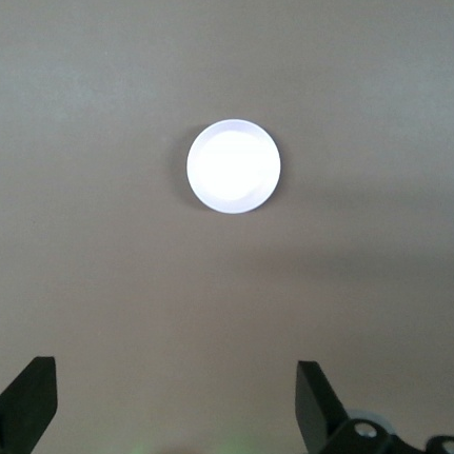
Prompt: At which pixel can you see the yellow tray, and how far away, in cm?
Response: not in view

